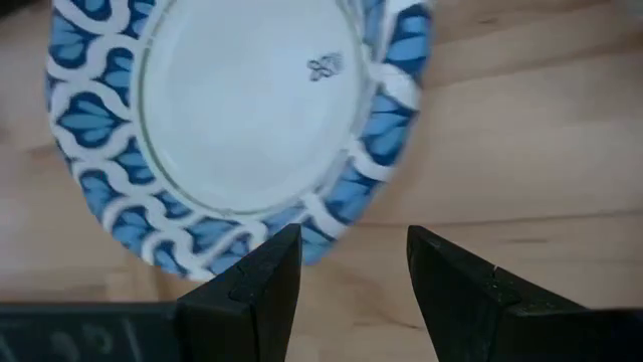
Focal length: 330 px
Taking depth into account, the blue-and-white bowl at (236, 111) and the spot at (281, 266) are 11.8 cm apart.
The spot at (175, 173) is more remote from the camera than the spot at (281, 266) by 10.1 cm.
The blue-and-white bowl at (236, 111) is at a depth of 17.4 cm.
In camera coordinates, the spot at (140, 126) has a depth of 17.8 cm.
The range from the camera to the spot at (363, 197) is 11.4 cm.
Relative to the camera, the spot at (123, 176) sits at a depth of 16.6 cm.
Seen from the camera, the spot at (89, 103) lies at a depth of 16.7 cm.
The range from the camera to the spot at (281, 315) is 7.9 cm.
